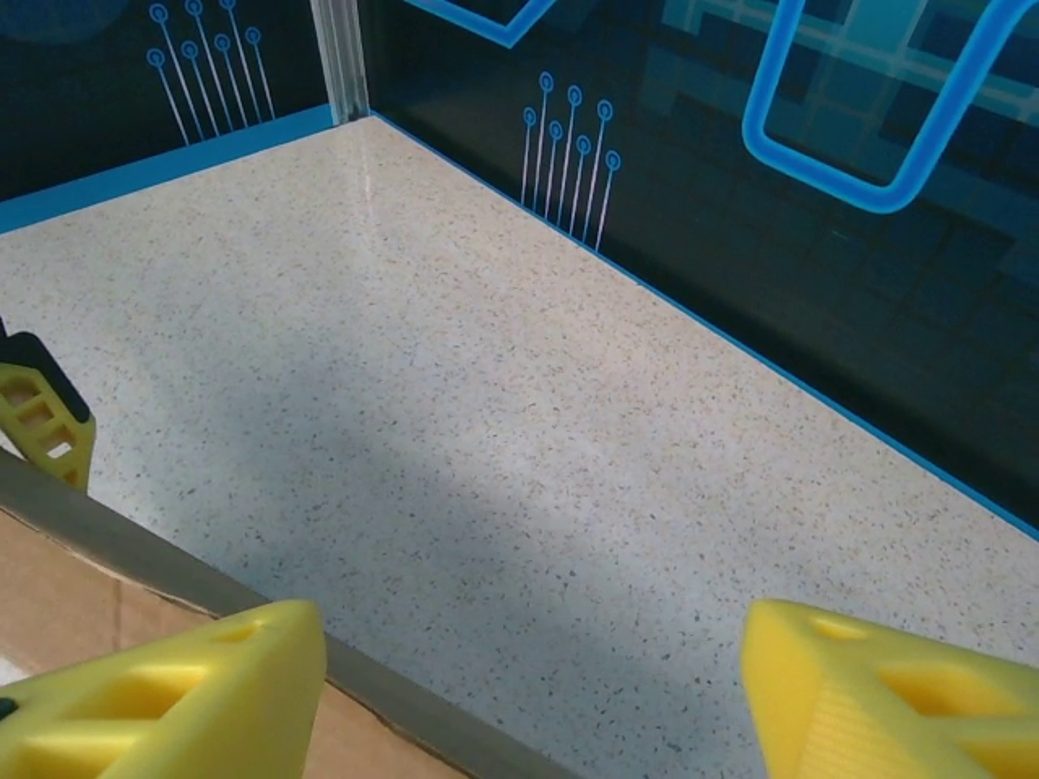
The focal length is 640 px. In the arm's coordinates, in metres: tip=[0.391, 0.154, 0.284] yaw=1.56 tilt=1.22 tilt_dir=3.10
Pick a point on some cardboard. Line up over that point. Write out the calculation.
Cardboard: at (91, 585)
Spot straight below the gripper: below the picture
Error right in the picture ≈ -0.118 m
Error up in the picture ≈ 0.046 m
Picture right, in the arm's axes = (cos(yaw), sin(yaw)) = (cos(1.56), sin(1.56)) = (0.011, 1.000)
Picture up, in the arm's axes = (-sin(yaw), cos(yaw)) = (-1.000, 0.011)
Move = error right * picture right + error up * picture up = -0.118 * (0.011, 1.000) + 0.046 * (-1.000, 0.011) = (-0.047, -0.117) m
New position = tip + move = (0.391, 0.154) + (-0.047, -0.117) = (0.344, 0.037) m
Length of the move = sqrt((-0.047)^2 + (-0.117)^2) = 0.126 m
Lined up to begin with (within 0.02 m)? 0.126 >= 0.02, so no
